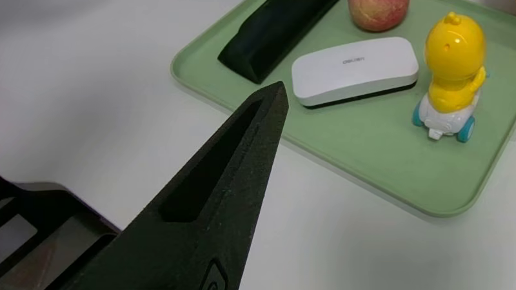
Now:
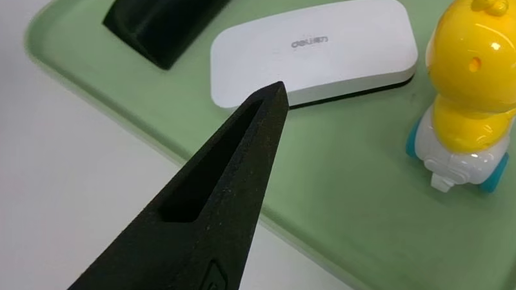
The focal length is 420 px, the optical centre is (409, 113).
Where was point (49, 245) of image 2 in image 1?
hidden
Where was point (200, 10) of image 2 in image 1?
[283, 47]
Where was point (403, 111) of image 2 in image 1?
[410, 102]
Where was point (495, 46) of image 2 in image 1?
[457, 41]
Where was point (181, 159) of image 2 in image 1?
hidden
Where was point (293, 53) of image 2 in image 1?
[344, 67]
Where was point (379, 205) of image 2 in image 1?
[397, 153]
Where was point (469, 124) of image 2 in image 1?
[448, 94]
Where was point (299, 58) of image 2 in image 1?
[347, 69]
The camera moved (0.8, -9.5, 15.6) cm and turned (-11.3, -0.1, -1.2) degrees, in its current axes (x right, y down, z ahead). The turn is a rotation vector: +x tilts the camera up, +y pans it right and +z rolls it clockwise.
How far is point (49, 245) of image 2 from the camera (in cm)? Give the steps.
Same point in image 1: hidden, so can't triangulate
Depth ≈ 24.4 cm
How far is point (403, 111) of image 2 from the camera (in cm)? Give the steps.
Same point in image 1: (410, 102)
Lens distortion: small
With the camera's turn undone = (410, 102) rotated by (11.3, 0.1, 1.2) degrees = (412, 18)
Disparity in y = 18 - 111 = -93 px
Pixels from centre = 18 - 113 = -95 px
Depth = (focal length × move down - pixels from centre × move ahead) / disparity = (420 × (-9.5) - (-95) × 15.6) / (-93) = (-3990 - (-1482)) / (-93) = -2508 / (-93) = 27.0 cm
